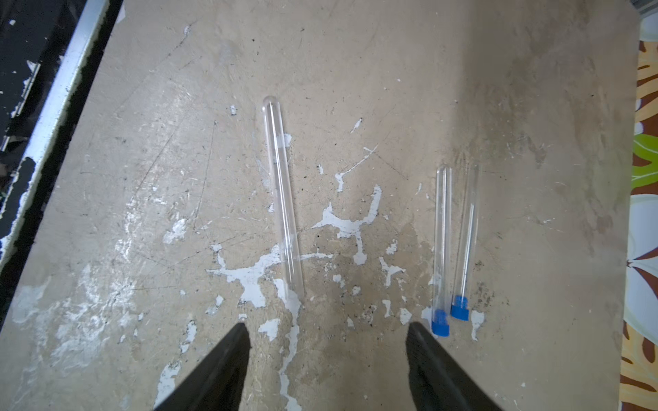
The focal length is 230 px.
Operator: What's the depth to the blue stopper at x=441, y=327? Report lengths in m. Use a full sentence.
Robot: The distance from the camera to the blue stopper at x=441, y=327 is 0.224 meters.
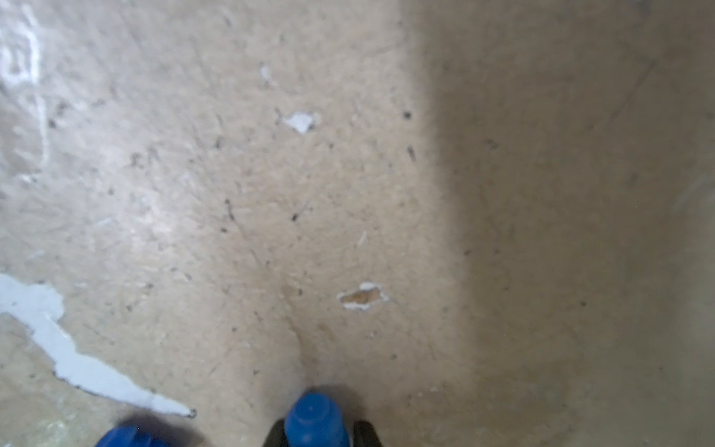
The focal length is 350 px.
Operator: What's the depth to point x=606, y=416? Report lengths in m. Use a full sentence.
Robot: The distance from the camera to point x=606, y=416 is 0.111 meters.
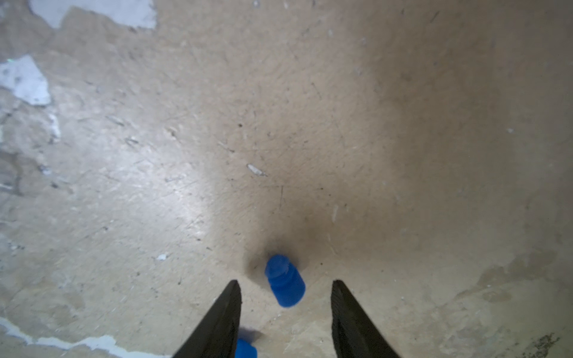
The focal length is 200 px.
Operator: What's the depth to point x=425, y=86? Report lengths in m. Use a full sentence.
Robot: The distance from the camera to point x=425, y=86 is 0.083 meters.
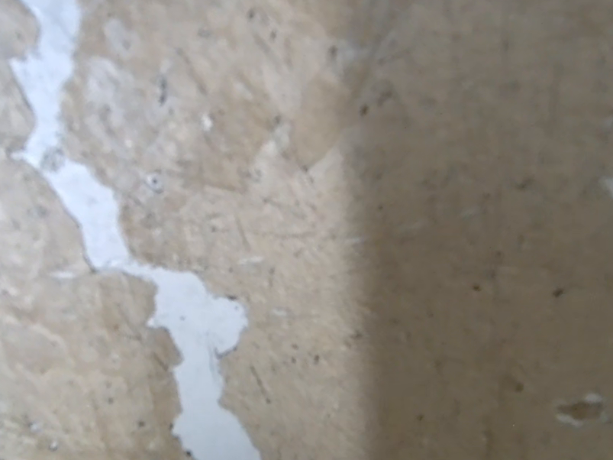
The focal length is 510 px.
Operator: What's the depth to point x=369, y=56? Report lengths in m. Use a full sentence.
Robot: The distance from the camera to point x=369, y=56 is 0.072 meters.
